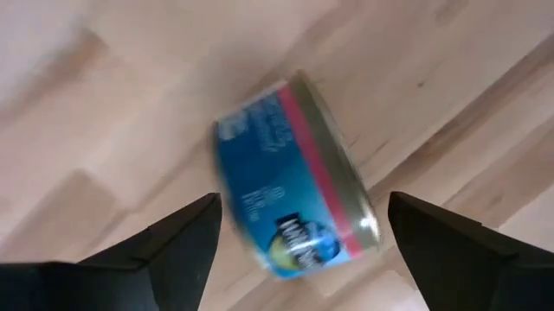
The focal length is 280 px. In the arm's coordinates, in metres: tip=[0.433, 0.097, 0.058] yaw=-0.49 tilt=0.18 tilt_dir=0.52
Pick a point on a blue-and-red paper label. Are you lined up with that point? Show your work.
Blue-and-red paper label: pixel (290, 187)
Spot straight below the gripper: (309, 203)
Offset right in the picture ≈ -0.009 m
Offset up in the picture ≈ 0.011 m
Picture right, in the arm's axes = (cos(yaw), sin(yaw)) = (cos(-0.49), sin(-0.49)) = (0.882, -0.471)
Picture up, in the arm's axes = (-sin(yaw), cos(yaw)) = (0.471, 0.882)
Move = offset right × picture right + offset up × picture up = -0.009 × (0.882, -0.471) + 0.011 × (0.471, 0.882) = (-0.003, 0.014) m
Goal = tip + move = (0.433, 0.097) + (-0.003, 0.014) = (0.430, 0.111) m
Distance to move = √((-0.003)² + 0.014²) = 0.014 m
Lined up (within 0.02 m)? 0.014 < 0.02, so yes
